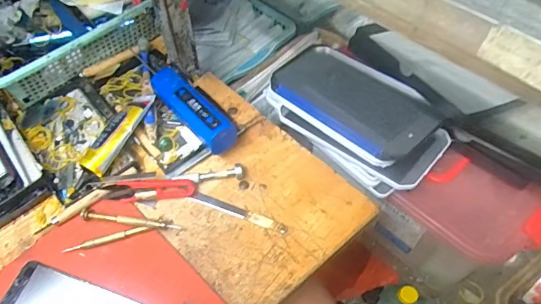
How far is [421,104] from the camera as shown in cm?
46.7

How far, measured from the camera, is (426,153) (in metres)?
0.48

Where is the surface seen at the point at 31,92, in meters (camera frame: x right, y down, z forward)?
(-0.301, -0.076, 0.488)

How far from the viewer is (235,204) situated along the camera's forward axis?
0.44 m

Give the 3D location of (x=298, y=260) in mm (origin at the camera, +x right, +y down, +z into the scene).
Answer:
(26, 107, 405)

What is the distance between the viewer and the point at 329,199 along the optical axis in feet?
1.46

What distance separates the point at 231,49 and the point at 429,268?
1.456ft

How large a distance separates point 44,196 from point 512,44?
442 millimetres

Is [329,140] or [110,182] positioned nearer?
[110,182]

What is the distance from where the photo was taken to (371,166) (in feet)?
1.52

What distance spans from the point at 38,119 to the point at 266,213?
12.32 inches

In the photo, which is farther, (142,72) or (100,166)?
(142,72)

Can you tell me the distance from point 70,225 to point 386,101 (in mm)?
366

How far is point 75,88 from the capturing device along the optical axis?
532 millimetres

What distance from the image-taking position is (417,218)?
0.48 meters

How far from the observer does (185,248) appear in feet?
1.35

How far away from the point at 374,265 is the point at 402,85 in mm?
342

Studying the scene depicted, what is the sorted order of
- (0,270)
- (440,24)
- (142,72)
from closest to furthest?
(440,24)
(0,270)
(142,72)

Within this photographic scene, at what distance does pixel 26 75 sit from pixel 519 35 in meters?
0.47

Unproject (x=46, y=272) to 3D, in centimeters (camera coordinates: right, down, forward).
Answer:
(-22.8, 12.3, 38.5)

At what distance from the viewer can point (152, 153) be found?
0.46 meters

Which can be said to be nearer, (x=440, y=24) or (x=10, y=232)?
(x=440, y=24)

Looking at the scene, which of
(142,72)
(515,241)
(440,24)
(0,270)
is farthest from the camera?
(142,72)
